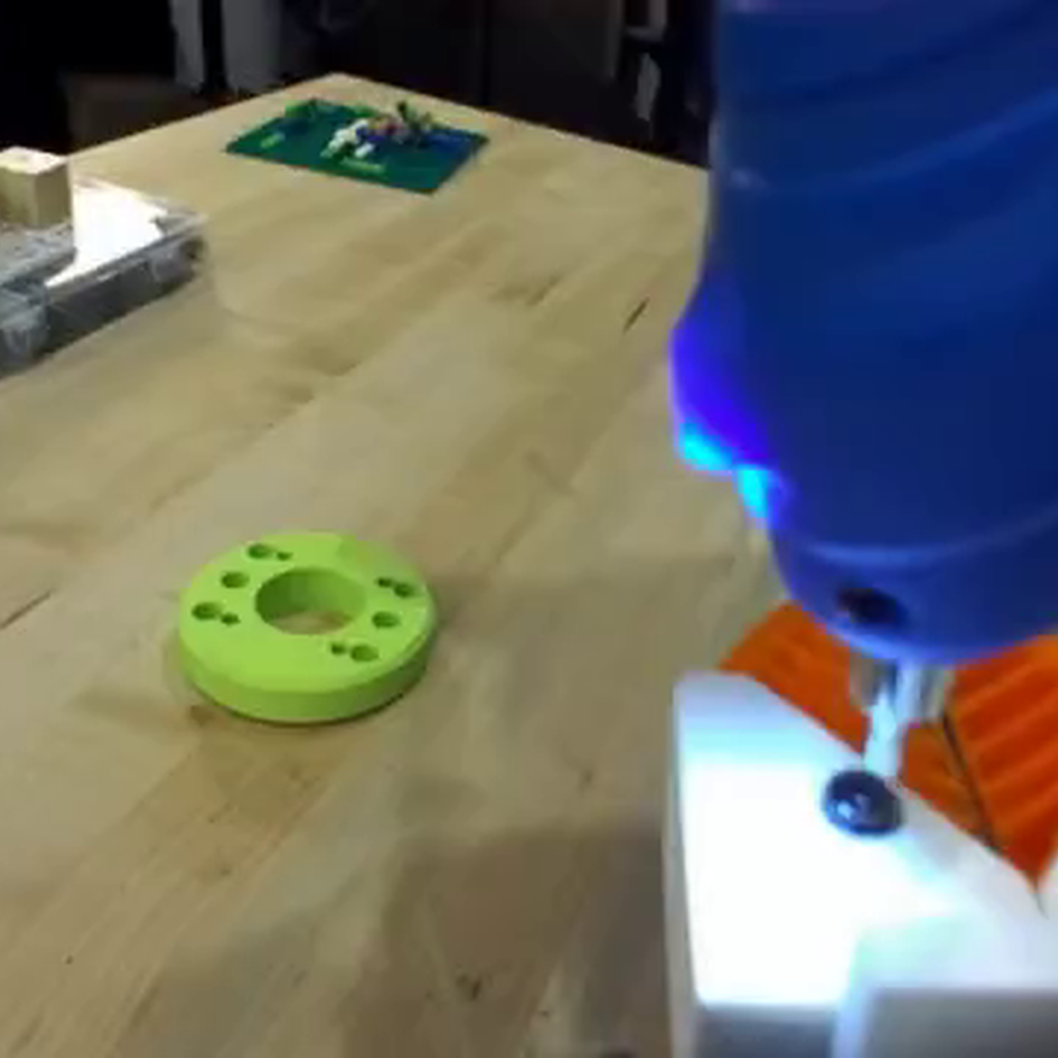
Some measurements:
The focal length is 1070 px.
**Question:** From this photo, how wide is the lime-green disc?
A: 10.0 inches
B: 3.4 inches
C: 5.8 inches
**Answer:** B: 3.4 inches

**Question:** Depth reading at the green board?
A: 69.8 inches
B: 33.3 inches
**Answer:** B: 33.3 inches

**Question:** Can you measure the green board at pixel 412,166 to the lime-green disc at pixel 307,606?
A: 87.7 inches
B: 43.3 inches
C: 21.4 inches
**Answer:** C: 21.4 inches

